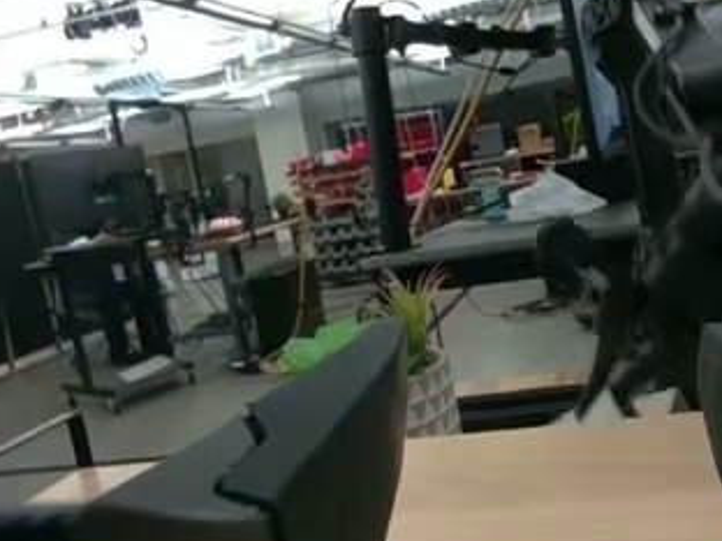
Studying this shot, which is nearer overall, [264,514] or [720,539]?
[264,514]

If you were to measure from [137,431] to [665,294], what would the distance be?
292.6cm

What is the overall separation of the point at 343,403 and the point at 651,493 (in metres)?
0.25

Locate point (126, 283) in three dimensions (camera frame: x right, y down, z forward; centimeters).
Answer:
(-125.8, 6.0, 439.7)

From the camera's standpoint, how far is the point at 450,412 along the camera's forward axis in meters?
0.63

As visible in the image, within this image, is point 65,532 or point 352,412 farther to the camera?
point 352,412

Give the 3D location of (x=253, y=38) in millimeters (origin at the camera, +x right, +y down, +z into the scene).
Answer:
(-638, -1425, 4666)

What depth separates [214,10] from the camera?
4.60 metres

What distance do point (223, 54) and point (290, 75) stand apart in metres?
0.42

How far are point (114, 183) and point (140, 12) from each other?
1.05 metres

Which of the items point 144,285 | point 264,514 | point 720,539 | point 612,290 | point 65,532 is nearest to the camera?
point 65,532

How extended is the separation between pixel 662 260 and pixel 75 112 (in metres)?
4.89

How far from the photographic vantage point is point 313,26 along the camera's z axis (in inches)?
182.73

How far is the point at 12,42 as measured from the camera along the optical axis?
472.4 centimetres

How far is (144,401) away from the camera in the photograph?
351.5 centimetres

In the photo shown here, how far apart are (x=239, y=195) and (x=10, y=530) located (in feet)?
15.85

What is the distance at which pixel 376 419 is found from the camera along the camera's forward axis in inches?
3.45

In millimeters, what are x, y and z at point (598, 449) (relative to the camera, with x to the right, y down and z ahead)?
(112, 84, 344)

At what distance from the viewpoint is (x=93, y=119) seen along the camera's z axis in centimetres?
486.1

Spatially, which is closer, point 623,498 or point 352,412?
point 352,412

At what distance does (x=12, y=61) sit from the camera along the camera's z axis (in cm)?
476.5

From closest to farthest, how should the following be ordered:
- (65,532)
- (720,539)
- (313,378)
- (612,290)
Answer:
(65,532) < (313,378) < (720,539) < (612,290)

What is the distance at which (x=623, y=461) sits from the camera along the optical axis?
0.32 metres
